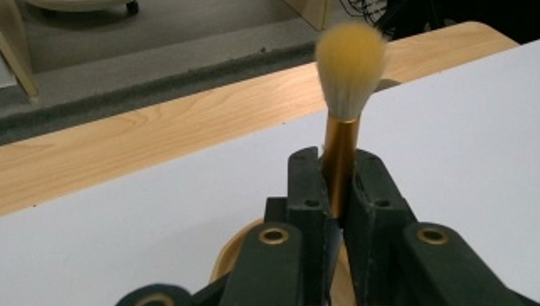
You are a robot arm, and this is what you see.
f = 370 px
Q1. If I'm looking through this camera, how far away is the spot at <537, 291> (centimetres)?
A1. approximately 22.9 centimetres

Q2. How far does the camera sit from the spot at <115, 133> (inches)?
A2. approximately 13.5 inches

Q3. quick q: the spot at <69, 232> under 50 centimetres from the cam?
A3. yes

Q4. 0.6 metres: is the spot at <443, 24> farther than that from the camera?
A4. yes

